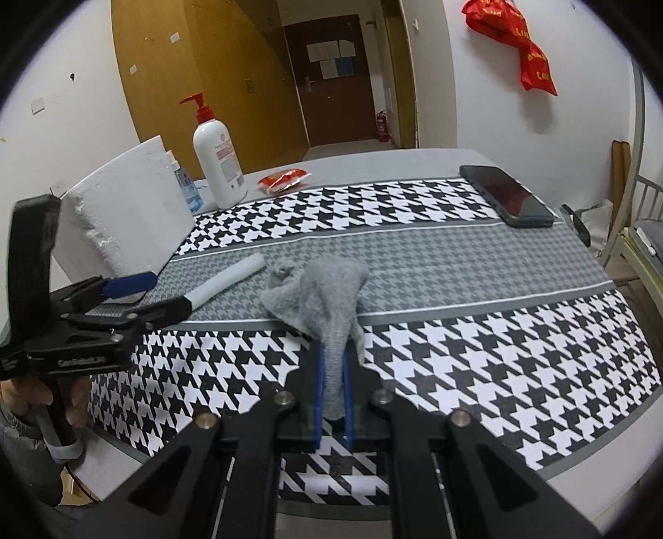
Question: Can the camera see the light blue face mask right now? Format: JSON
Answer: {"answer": false}

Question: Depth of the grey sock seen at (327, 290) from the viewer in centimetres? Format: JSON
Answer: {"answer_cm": 12.6}

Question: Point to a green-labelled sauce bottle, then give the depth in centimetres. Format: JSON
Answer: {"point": null, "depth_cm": null}

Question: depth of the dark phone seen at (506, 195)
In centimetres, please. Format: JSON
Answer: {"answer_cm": 25.0}

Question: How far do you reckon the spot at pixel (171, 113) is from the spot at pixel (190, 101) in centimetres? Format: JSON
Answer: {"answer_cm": 16.1}

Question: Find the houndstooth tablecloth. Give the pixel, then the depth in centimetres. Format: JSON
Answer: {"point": [477, 332], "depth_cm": 15.0}

